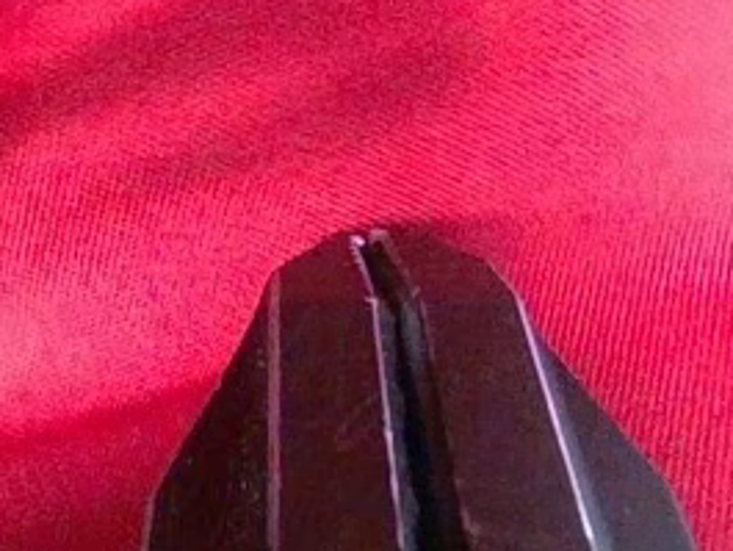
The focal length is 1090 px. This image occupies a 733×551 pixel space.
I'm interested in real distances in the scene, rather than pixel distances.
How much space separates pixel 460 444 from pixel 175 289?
4.1 centimetres

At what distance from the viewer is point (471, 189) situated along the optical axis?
3.95 inches

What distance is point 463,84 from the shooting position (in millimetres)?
105

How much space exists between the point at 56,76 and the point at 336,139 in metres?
0.030

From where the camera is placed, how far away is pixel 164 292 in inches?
3.87

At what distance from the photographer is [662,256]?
0.098m

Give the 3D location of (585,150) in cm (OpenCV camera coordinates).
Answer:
(2.0, -1.2, 10.4)

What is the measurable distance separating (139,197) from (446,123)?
3.0 centimetres

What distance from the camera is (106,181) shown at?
0.100 meters

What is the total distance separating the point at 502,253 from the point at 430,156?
1.1 cm

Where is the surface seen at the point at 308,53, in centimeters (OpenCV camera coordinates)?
(-0.6, -2.2, 10.8)

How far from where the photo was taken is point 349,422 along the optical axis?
0.218 feet

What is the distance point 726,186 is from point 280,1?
4.8 cm

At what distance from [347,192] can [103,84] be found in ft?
0.090

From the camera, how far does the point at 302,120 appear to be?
10.4 centimetres

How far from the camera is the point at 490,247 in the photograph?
0.098 m

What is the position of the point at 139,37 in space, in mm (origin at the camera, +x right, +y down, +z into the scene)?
(-24, -25, 109)

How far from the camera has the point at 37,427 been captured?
0.327 ft
